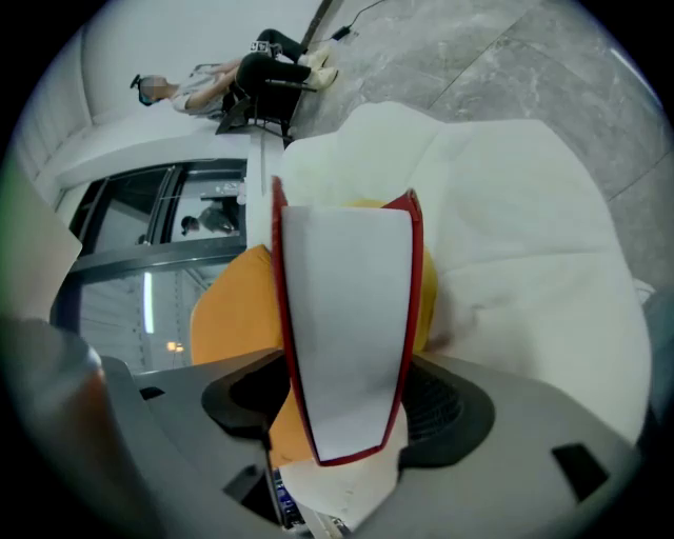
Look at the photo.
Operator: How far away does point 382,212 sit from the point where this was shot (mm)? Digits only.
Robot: 62
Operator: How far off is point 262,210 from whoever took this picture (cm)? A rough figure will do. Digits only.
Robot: 42
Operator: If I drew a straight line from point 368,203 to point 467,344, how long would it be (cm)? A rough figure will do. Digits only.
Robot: 23
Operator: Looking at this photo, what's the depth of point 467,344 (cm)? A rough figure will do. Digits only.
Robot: 12
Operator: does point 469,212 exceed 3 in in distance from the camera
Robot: yes
